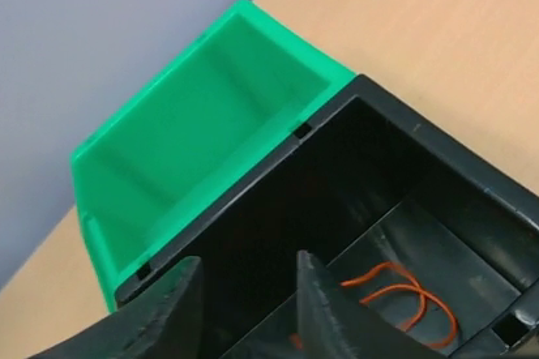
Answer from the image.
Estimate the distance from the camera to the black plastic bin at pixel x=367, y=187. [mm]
241
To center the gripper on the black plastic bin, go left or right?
right
